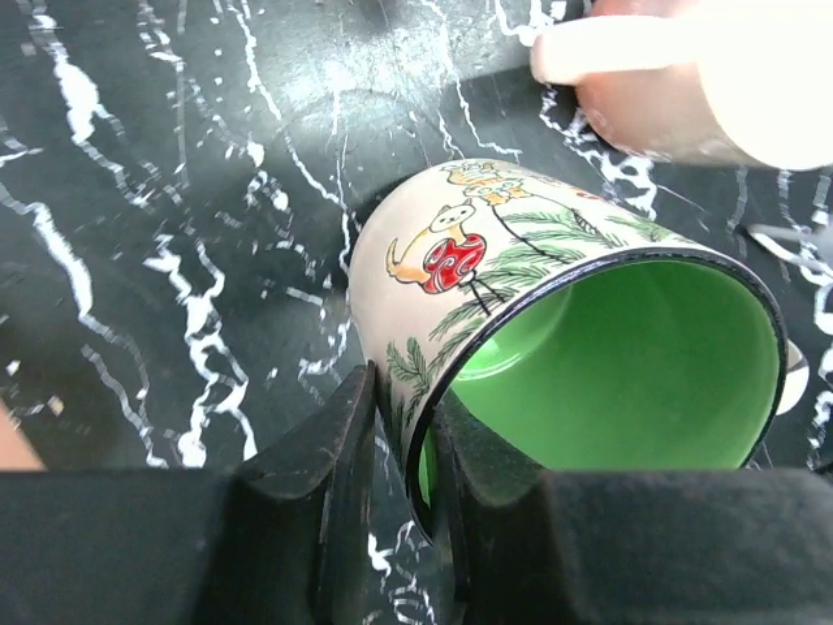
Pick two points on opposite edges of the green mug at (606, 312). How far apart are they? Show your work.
Physical size ≈ 10.3 cm
Edges: (366, 353), (765, 286)
Size in the image = √((765 - 366)² + (353 - 286)²) = 405 px
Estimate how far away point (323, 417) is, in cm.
10.4
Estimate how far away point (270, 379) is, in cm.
24.8
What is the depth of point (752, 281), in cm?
11.7
